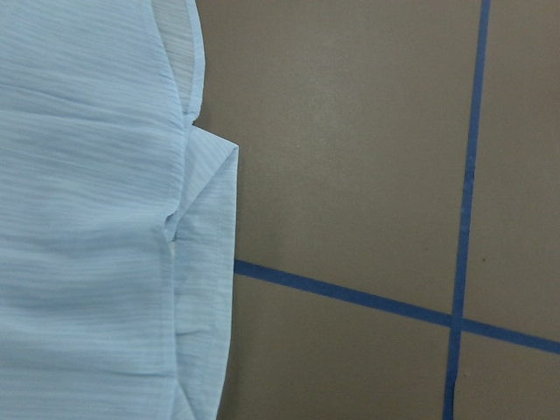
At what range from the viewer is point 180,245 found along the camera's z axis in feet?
0.906

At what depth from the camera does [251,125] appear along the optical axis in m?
0.315

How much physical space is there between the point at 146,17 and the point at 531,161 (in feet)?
1.185

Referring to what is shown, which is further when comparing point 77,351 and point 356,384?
point 356,384

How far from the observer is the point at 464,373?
12.22 inches

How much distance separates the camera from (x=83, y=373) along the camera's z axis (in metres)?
0.243

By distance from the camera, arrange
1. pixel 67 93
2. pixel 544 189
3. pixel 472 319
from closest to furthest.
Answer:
pixel 67 93, pixel 472 319, pixel 544 189

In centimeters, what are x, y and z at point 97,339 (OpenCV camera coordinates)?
(-11.3, 8.1, 24.9)

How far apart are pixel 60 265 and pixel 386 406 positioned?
240 millimetres

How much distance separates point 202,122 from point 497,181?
0.264m

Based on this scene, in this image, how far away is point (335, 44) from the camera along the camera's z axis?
0.354m

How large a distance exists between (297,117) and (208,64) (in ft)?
0.267

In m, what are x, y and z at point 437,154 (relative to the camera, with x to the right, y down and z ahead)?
(0.136, -0.047, 0.353)

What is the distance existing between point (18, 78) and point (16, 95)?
13mm

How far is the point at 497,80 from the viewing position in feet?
1.289

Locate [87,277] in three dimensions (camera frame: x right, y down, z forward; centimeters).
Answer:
(-12.2, 4.3, 25.4)

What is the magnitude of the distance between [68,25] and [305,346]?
0.946 feet

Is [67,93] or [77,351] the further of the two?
[67,93]

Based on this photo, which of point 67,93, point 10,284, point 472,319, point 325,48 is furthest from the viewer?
point 325,48

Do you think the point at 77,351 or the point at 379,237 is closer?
the point at 77,351

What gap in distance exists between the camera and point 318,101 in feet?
1.101

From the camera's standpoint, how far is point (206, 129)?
0.305 meters

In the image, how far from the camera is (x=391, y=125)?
0.348 m
